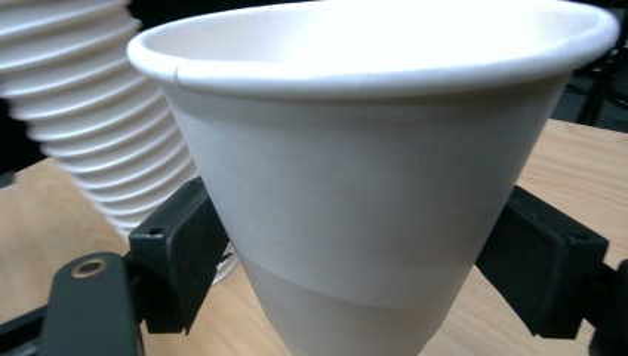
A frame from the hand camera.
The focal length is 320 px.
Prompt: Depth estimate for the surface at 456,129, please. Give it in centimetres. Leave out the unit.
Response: 4.2

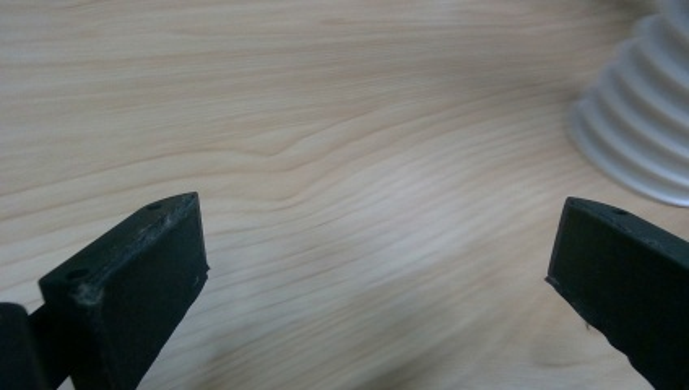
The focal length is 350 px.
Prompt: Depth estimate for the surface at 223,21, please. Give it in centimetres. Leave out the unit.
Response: 22.3

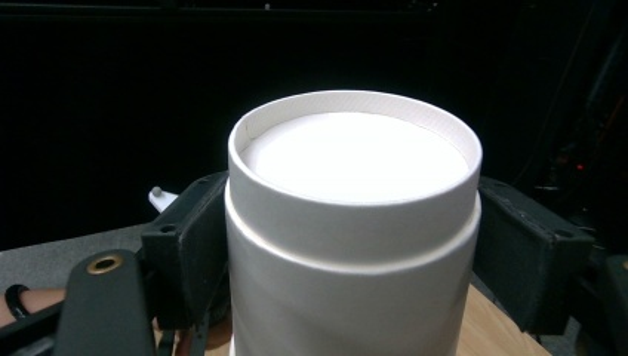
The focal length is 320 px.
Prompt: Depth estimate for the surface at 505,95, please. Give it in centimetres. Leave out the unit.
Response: 129.7

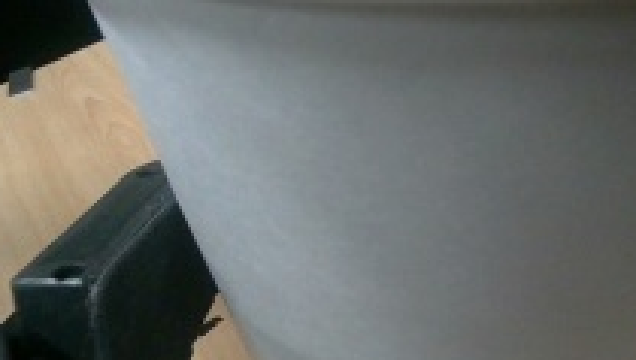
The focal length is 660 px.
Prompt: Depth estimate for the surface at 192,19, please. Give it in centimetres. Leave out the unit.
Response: 4.5

